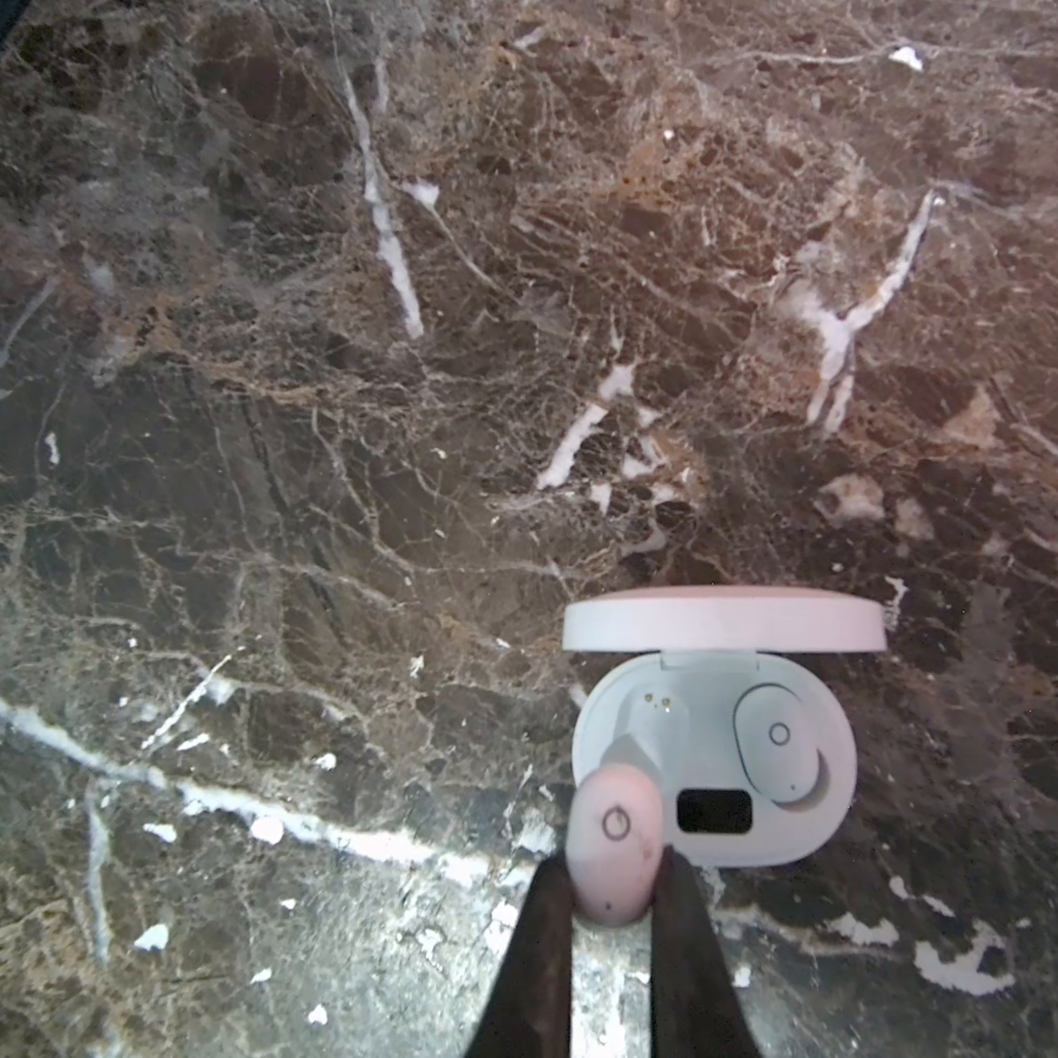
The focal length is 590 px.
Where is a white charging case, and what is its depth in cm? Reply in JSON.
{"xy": [702, 711], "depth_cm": 12.7}
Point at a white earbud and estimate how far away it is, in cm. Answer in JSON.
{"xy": [772, 733], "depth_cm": 12.0}
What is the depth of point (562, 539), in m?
0.15
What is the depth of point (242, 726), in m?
0.15
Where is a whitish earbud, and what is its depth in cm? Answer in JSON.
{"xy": [614, 843], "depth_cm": 8.6}
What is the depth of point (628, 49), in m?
0.18
